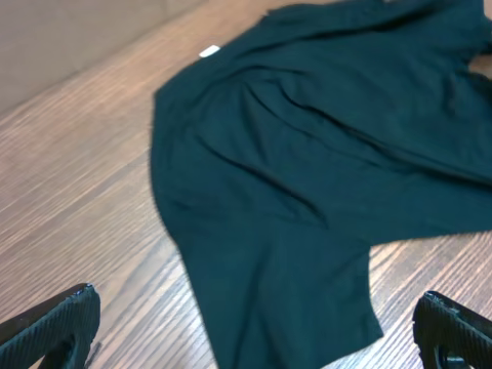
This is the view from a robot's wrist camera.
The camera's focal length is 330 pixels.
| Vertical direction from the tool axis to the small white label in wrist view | up |
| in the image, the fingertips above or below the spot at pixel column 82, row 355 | above |
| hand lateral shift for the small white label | left by 2.5 inches |
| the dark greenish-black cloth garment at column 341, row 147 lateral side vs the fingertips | right |
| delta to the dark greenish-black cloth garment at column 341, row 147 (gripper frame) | right by 3.6 inches, down by 2.1 inches, forward by 11.1 inches |
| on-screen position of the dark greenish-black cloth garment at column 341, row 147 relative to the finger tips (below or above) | above |
